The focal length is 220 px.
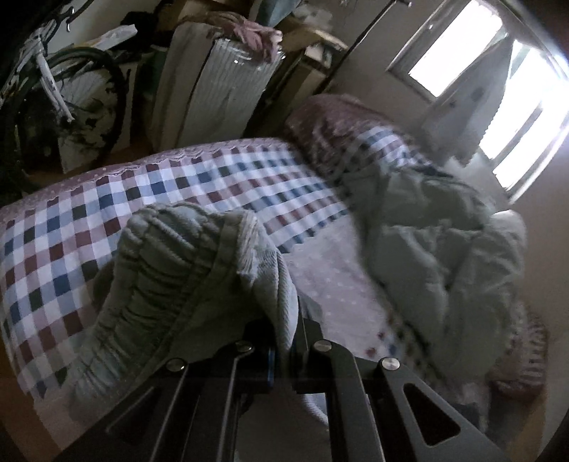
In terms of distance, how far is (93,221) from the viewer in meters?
0.220

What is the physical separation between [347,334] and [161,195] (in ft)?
1.270

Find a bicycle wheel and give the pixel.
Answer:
(71, 106)

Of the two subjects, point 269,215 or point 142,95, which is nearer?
point 269,215

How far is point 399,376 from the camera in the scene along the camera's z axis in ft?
0.182

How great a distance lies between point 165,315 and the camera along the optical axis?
11.1 centimetres

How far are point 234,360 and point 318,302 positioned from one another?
296mm

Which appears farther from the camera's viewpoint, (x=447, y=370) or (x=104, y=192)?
(x=447, y=370)

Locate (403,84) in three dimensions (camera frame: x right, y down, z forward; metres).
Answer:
(0.648, -0.854, 0.771)

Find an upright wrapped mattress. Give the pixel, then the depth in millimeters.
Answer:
[227, 92], 699 millimeters

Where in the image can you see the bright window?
[522, 94]

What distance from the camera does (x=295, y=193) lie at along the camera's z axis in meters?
0.490

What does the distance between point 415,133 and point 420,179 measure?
50.5cm

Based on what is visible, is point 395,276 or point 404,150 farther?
point 404,150

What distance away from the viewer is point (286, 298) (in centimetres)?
9.1

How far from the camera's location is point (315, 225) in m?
0.459

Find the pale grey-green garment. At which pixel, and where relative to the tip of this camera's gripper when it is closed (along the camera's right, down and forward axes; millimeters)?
(185, 269), offset (-47, -23, -28)

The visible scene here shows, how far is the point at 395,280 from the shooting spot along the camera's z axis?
0.432 meters

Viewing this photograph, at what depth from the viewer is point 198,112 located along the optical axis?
0.700 m

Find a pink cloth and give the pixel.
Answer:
(256, 32)

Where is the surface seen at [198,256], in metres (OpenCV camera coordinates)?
(-0.040, 0.005, 0.102)

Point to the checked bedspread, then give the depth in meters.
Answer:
[106, 198], 0.247 meters

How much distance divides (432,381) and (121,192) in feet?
2.476
